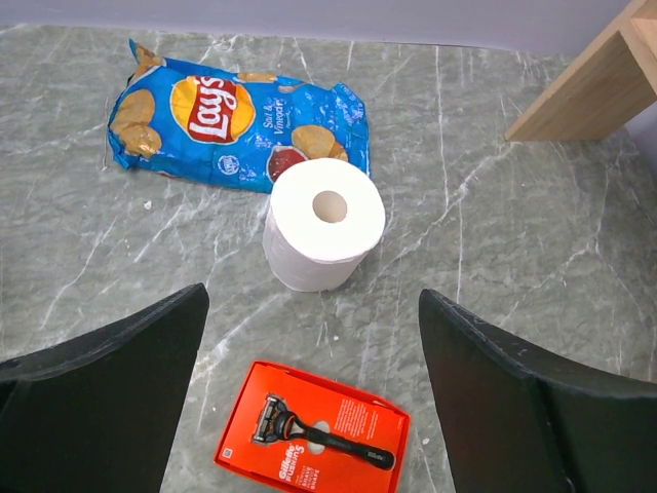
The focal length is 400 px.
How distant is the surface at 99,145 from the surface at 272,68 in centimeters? 25.4
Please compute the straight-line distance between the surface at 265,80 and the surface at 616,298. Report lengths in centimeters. 55.8
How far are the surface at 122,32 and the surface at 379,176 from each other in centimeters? 39.6
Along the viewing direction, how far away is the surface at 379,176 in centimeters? 53.7
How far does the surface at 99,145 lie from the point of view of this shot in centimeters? 46.5
